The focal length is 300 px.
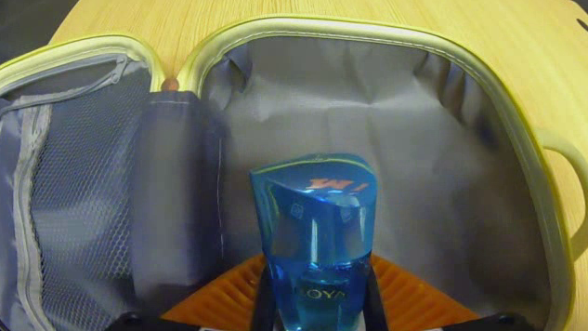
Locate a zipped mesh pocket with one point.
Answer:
(70, 197)

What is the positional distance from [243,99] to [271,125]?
0.101 feet

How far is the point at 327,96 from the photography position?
0.233m

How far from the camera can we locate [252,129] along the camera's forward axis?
221mm

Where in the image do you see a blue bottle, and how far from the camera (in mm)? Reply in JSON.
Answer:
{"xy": [316, 244], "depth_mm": 101}

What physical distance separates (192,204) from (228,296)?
0.061 metres

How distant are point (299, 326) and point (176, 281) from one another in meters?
0.063

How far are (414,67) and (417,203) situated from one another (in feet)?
0.408

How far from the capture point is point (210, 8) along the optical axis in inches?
13.23

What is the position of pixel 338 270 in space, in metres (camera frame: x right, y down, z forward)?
(0.016, 0.045, 0.106)

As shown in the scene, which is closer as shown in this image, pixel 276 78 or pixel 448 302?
pixel 448 302

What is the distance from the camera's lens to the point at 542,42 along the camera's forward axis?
0.384 meters

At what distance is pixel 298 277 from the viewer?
4.32 inches

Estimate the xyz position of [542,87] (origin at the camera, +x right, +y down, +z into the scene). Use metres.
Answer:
(0.403, -0.129, 0.341)

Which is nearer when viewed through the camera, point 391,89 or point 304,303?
point 304,303

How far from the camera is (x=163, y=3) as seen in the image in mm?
328

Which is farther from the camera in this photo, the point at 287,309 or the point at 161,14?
the point at 161,14

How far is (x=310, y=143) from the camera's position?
22.3cm

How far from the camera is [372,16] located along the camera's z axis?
0.360m
